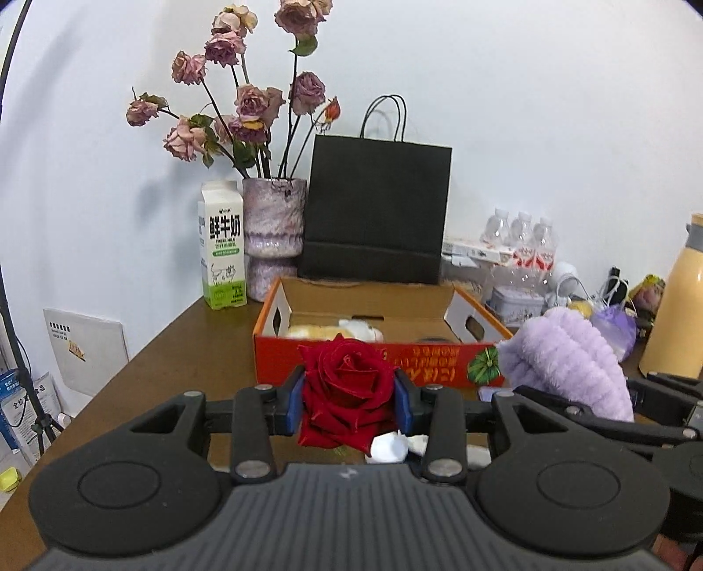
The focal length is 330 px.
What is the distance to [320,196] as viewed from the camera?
0.56m

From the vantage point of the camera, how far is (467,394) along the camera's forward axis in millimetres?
379

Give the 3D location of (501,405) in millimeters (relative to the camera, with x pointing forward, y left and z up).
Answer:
(88, -46, -34)

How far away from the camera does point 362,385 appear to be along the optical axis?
0.13 meters

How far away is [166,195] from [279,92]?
1.349 feet

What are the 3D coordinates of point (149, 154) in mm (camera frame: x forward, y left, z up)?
(633, 484, 335)

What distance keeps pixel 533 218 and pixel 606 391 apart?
659mm

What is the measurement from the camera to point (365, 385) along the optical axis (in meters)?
0.13

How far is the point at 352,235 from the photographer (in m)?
0.58

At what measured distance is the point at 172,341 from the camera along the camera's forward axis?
1.463 feet

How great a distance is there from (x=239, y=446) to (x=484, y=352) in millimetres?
361

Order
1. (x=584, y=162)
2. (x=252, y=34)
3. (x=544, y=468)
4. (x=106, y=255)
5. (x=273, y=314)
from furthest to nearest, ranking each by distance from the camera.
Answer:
(x=106, y=255), (x=584, y=162), (x=252, y=34), (x=273, y=314), (x=544, y=468)

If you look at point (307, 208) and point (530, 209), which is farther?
point (530, 209)

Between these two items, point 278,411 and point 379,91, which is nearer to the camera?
point 278,411

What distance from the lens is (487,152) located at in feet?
2.04

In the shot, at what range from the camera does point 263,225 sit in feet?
1.84

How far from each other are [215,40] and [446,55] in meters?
0.48

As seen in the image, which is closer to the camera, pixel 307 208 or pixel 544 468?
pixel 544 468

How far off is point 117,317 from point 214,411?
929 mm

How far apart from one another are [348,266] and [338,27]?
1.736 ft

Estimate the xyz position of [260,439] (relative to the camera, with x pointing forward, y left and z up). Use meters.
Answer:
(0.071, 0.021, -0.035)

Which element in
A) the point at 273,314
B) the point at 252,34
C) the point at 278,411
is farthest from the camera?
the point at 252,34

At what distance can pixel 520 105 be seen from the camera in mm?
578
